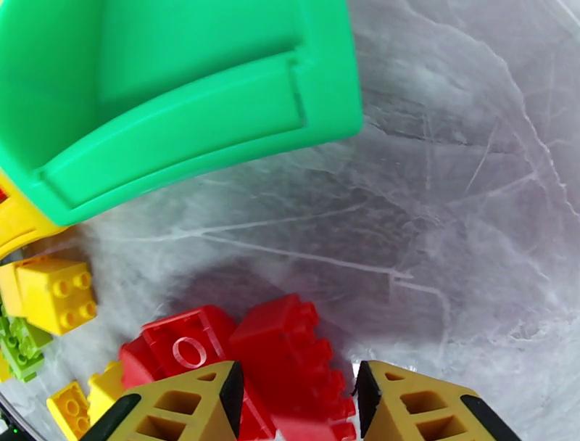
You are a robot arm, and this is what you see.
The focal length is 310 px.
> Pick the farther one: pixel (193, 279) or the red brick at (290, 347).
a. pixel (193, 279)
b. the red brick at (290, 347)
a
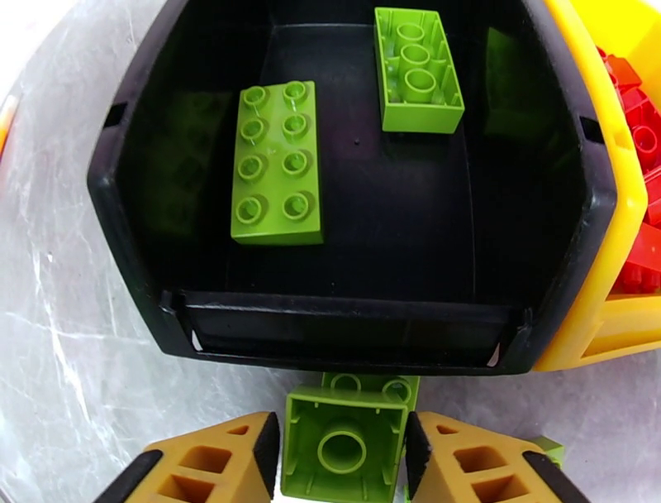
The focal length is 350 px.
> Pick the farther one: the green brick at (343, 451) or pixel (475, 33).
a. pixel (475, 33)
b. the green brick at (343, 451)
a
